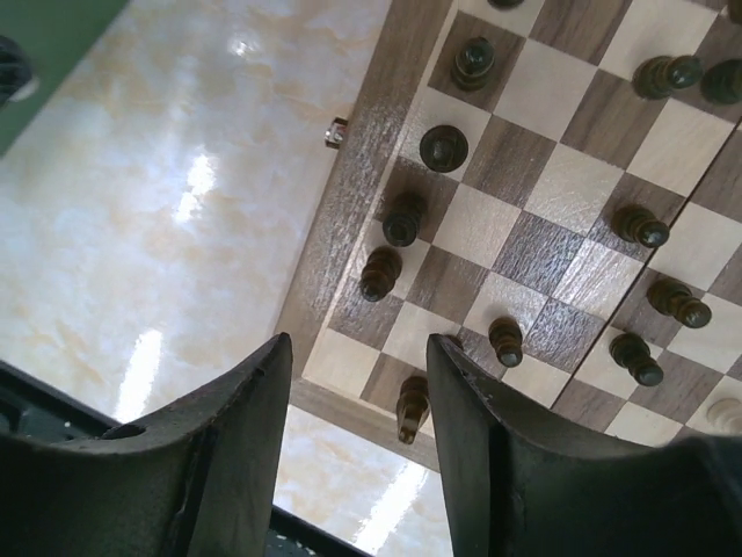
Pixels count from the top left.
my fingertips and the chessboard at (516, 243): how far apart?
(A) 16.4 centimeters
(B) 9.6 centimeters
B
